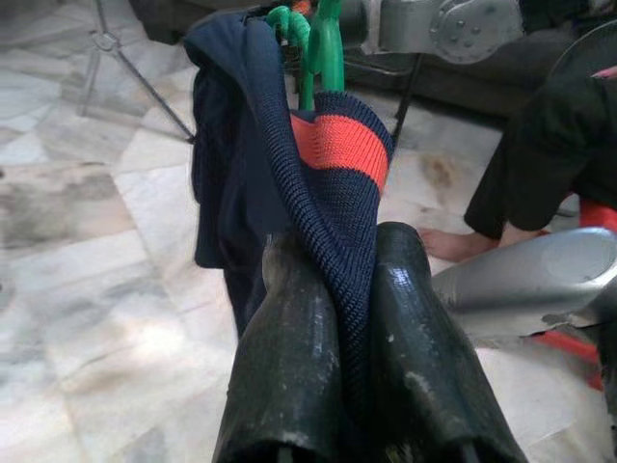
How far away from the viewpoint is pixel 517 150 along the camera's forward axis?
76.2cm

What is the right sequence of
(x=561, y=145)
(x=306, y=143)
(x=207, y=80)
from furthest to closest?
(x=561, y=145) → (x=207, y=80) → (x=306, y=143)

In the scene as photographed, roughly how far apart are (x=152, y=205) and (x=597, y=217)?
1074 mm

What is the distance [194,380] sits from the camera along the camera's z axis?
84.0 cm

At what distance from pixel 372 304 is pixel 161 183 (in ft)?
3.878

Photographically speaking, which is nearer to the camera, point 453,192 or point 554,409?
point 554,409

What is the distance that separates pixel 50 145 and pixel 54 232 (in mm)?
360

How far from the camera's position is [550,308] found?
313mm

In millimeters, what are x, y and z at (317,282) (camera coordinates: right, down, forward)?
(2, 8, 66)

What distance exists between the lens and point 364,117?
0.088m

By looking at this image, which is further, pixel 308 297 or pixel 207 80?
pixel 207 80

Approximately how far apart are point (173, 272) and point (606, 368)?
0.897m

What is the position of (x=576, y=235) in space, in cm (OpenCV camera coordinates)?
(22.8, 0.0, 31.9)

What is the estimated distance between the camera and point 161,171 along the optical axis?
1176 mm

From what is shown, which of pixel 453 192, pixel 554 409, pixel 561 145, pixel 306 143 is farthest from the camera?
pixel 453 192

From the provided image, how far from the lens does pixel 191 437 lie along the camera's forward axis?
2.544ft

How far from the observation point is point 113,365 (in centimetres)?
84.2

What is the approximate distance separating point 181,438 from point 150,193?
669 mm

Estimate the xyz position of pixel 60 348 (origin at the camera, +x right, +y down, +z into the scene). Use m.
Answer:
(-0.548, 0.252, 0.852)

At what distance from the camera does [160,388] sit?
0.823m

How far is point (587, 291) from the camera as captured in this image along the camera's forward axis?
0.291 metres

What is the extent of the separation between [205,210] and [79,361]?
0.761 m

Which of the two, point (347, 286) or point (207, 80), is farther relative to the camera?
point (207, 80)
